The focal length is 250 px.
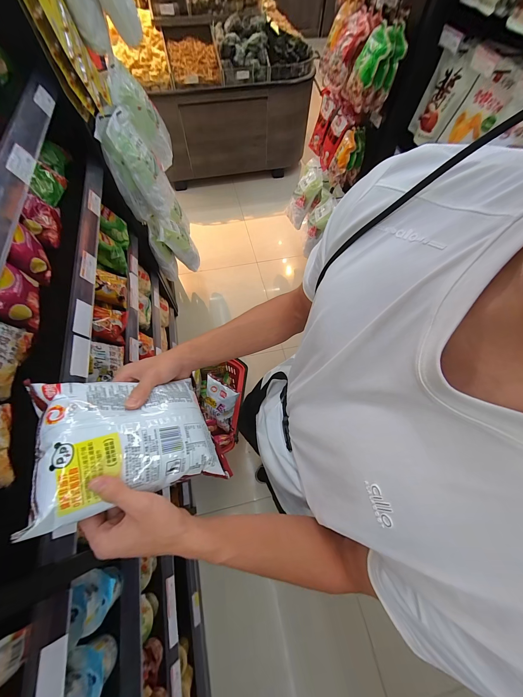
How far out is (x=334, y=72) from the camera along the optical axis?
0.975m

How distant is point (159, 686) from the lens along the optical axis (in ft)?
2.180

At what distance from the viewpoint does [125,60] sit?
1.568 metres

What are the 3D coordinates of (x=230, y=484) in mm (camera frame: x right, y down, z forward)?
(-224, 991, 1844)

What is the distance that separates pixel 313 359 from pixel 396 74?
1.215m

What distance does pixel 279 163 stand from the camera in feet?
7.596

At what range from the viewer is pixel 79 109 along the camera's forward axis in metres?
0.729

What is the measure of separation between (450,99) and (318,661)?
231.4cm

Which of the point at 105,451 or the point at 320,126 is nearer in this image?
the point at 105,451

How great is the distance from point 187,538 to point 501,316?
1.149 ft

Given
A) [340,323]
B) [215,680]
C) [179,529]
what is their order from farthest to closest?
[215,680]
[179,529]
[340,323]

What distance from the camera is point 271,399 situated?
20.75 inches

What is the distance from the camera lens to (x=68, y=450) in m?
0.260

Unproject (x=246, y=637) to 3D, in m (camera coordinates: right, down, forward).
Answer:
(-0.073, 1.407, 1.236)

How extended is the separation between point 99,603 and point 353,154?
1.660 m

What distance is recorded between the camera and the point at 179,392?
15.00 inches

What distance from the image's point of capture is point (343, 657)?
117.1cm

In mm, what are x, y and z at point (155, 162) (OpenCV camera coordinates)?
(-430, -755, 1032)

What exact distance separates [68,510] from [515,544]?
13.75 inches

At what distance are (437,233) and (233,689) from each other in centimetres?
177.2

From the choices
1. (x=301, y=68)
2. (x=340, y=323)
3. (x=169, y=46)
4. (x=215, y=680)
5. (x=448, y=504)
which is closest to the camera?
(x=448, y=504)

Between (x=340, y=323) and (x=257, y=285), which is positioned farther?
(x=257, y=285)
